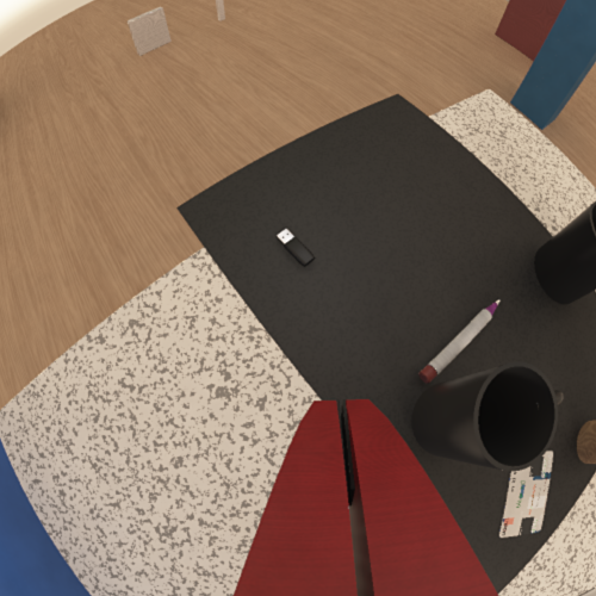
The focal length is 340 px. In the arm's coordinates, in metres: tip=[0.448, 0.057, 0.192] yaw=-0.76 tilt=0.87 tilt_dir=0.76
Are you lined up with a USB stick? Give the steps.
USB stick: pixel (296, 248)
Going straight down, the gripper lands at: (313, 412)
Gap right in the picture ≈ -0.014 m
Gap up in the picture ≈ 0.144 m
Picture right, in the arm's axes = (cos(yaw), sin(yaw)) = (cos(-0.76), sin(-0.76)) = (0.725, -0.689)
Picture up, in the arm's axes = (-sin(yaw), cos(yaw)) = (0.689, 0.725)
Move = gap right × picture right + gap up × picture up = -0.014 × (0.725, -0.689) + 0.144 × (0.689, 0.725) = (0.089, 0.114) m
Target = tip + move = (0.448, 0.057) + (0.089, 0.114) = (0.537, 0.171) m
Distance to move = √(0.089² + 0.114²) = 0.145 m
Lined up (within 0.02 m)? 0.145 ≥ 0.02, so no
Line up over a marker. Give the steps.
Marker: pixel (457, 343)
Going straight down, the gripper lands at: (313, 412)
Gap right in the picture ≈ 0.127 m
Gap up in the picture ≈ 0.051 m
Picture right, in the arm's axes = (cos(yaw), sin(yaw)) = (cos(-0.76), sin(-0.76)) = (0.725, -0.689)
Picture up, in the arm's axes = (-sin(yaw), cos(yaw)) = (0.689, 0.725)
Move = gap right × picture right + gap up × picture up = 0.127 × (0.725, -0.689) + 0.051 × (0.689, 0.725) = (0.127, -0.051) m
Target = tip + move = (0.448, 0.057) + (0.127, -0.051) = (0.575, 0.006) m
Distance to move = √(0.127² + (-0.051)²) = 0.137 m
Already lined up (within 0.02 m)? 0.137 ≥ 0.02, so no
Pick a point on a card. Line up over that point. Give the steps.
Card: pixel (527, 498)
Going straight down, the gripper lands at: (313, 412)
Gap right in the picture ≈ 0.205 m
Gap up in the picture ≈ -0.106 m
Picture right, in the arm's axes = (cos(yaw), sin(yaw)) = (cos(-0.76), sin(-0.76)) = (0.725, -0.689)
Picture up, in the arm's axes = (-sin(yaw), cos(yaw)) = (0.689, 0.725)
Move = gap right × picture right + gap up × picture up = 0.205 × (0.725, -0.689) + (-0.106) × (0.689, 0.725) = (0.076, -0.218) m
Target = tip + move = (0.448, 0.057) + (0.076, -0.218) = (0.524, -0.161) m
Distance to move = √(0.076² + (-0.218)²) = 0.231 m
Already lined up (within 0.02 m)? 0.231 ≥ 0.02, so no
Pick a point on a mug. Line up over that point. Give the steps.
Mug: pixel (583, 254)
Going straight down, the gripper lands at: (313, 412)
Gap right in the picture ≈ 0.253 m
Gap up in the picture ≈ 0.115 m
Picture right, in the arm's axes = (cos(yaw), sin(yaw)) = (cos(-0.76), sin(-0.76)) = (0.725, -0.689)
Picture up, in the arm's axes = (-sin(yaw), cos(yaw)) = (0.689, 0.725)
Move = gap right × picture right + gap up × picture up = 0.253 × (0.725, -0.689) + 0.115 × (0.689, 0.725) = (0.263, -0.091) m
Target = tip + move = (0.448, 0.057) + (0.263, -0.091) = (0.711, -0.034) m
Distance to move = √(0.263² + (-0.091)²) = 0.278 m
Already lined up (within 0.02 m)? 0.278 ≥ 0.02, so no
